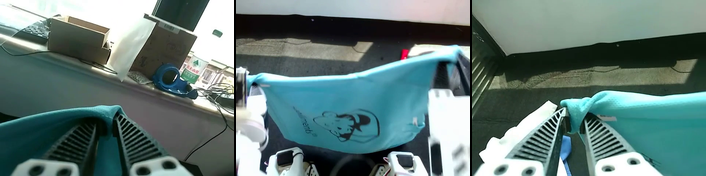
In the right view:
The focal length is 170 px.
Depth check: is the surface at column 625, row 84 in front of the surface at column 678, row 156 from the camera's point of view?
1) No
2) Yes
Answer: 1)
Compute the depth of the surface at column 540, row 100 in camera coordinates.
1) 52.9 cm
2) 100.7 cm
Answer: 1)
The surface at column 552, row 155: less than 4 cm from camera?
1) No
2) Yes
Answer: 1)
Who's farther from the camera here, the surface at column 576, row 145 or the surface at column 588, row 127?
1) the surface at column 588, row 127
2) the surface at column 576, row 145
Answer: 2)
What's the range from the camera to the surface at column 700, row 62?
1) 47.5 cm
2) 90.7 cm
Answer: 1)
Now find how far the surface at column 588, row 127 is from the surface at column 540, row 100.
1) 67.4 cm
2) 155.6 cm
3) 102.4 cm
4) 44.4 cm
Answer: 4)
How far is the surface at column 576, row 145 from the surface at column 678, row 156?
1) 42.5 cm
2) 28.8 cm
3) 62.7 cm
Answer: 2)
